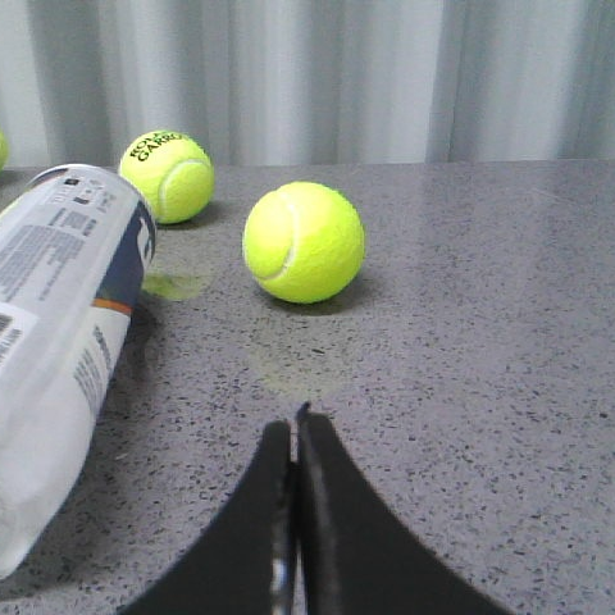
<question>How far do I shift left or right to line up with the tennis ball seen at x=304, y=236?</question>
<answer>4 millimetres to the right</answer>
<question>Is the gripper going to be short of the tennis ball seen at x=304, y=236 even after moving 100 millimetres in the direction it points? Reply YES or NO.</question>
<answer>YES</answer>
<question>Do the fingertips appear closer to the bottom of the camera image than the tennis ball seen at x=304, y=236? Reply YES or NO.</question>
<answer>YES</answer>
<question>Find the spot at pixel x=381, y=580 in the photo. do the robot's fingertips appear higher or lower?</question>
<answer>higher</answer>
